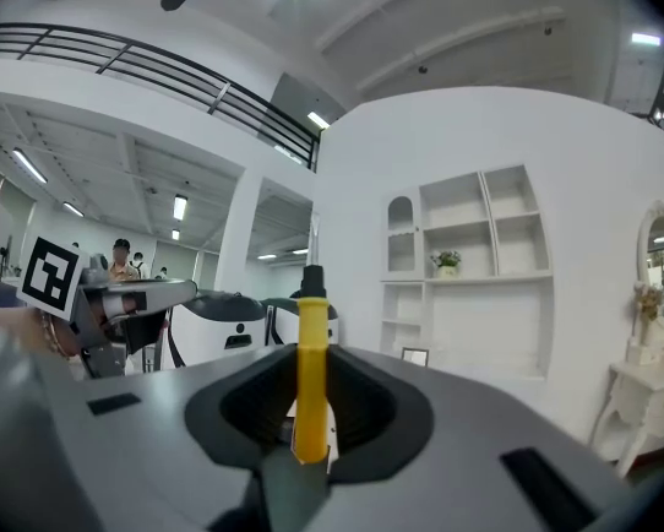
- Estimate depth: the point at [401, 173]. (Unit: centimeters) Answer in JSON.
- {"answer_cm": 152.0}
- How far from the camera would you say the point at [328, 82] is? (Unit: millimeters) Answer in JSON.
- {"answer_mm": 2962}
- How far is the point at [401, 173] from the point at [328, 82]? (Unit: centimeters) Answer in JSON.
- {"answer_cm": 353.2}
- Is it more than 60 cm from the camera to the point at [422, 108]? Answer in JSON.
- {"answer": true}
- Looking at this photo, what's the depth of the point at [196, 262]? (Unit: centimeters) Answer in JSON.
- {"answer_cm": 520.0}
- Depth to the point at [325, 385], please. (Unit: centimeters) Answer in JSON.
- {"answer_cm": 10.2}
